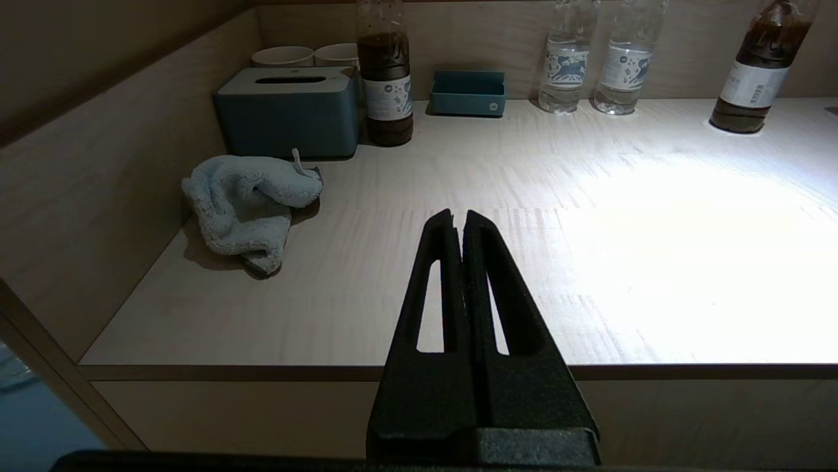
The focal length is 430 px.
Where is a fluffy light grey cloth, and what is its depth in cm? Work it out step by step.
Pixel: (243, 189)
Endpoints: (215, 252), (267, 157)
Apparent size = √((267 − 215)² + (252 − 157)²) = 108 px
Physical size ≈ 10.3 cm
Distance from the camera = focal length × physical size ÷ apparent size = 430 × 10.3 ÷ 108 = 41.0 cm
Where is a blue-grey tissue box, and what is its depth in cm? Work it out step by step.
Pixel: (286, 107)
Endpoints: (217, 114), (356, 112)
Apparent size = √((356 − 217)² + (114 − 112)²) = 139 px
Physical size ≈ 16.5 cm
Distance from the camera = focal length × physical size ÷ apparent size = 430 × 16.5 ÷ 139 = 51.0 cm
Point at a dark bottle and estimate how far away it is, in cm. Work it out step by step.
Pixel: (778, 30)
Endpoints: (739, 50), (786, 72)
Apparent size = √((786 − 739)² + (72 − 50)²) = 52 px
Physical size ≈ 6.4 cm
Distance from the camera = focal length × physical size ÷ apparent size = 430 × 6.4 ÷ 52 = 52.9 cm
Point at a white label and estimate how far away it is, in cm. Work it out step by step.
Pixel: (751, 86)
Endpoints: (751, 107), (756, 67)
Apparent size = √((756 − 751)² + (107 − 67)²) = 40 px
Physical size ≈ 5.1 cm
Distance from the camera = focal length × physical size ÷ apparent size = 430 × 5.1 ÷ 40 = 54.8 cm
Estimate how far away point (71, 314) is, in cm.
30.3
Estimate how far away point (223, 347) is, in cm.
32.3
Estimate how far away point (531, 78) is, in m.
0.686
